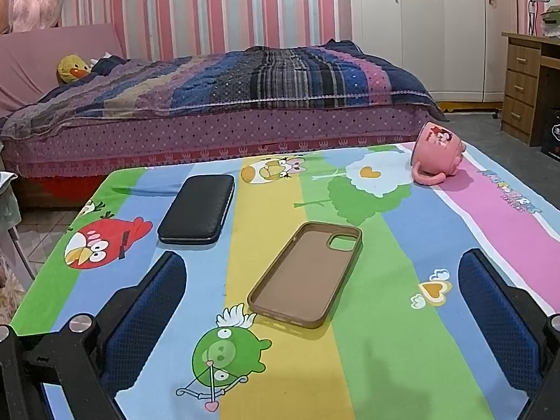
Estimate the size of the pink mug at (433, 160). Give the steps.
Physical size ≈ 9.5 cm
Endpoints: (421, 185), (449, 130)
Size in pixels = √((449 - 421)² + (185 - 130)²) = 62 px
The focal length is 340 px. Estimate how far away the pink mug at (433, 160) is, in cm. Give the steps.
Depth = focal length · physical size / size in pixels = 340 · 9.5 / 62 = 52.1 cm
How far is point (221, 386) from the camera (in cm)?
20.4
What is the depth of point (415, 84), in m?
1.264
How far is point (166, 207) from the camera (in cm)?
45.0
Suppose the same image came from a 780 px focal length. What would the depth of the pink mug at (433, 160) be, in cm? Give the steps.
Depth = focal length · physical size / size in pixels = 780 · 9.5 / 62 = 119.5 cm
